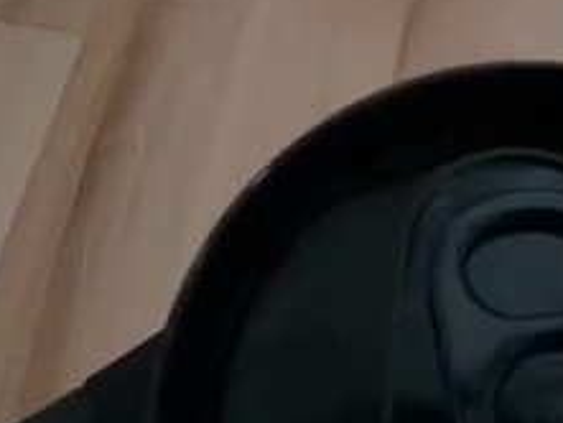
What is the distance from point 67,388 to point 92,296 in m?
0.024

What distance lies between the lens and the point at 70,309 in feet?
0.729

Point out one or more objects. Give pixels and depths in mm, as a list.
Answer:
- can (559, 352): 71 mm

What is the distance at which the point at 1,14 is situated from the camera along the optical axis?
0.849 feet

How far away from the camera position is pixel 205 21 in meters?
0.254

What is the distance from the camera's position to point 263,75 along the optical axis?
0.806 feet

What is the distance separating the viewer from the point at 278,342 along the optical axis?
0.275 feet

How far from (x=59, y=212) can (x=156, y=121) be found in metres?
0.037

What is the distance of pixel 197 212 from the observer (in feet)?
0.756

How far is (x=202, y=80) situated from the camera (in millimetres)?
247

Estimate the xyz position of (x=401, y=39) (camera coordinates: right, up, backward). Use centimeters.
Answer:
(3.7, 5.3, -24.8)

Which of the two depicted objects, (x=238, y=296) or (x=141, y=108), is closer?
(x=238, y=296)

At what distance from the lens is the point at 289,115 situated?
24.1 centimetres

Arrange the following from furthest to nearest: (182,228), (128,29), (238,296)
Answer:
(128,29) → (182,228) → (238,296)

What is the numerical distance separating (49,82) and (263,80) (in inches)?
2.42

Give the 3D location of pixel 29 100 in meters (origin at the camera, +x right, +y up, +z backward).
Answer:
(-0.071, 0.032, -0.247)

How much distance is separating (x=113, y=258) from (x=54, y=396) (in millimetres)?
37

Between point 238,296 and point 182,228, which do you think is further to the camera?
point 182,228
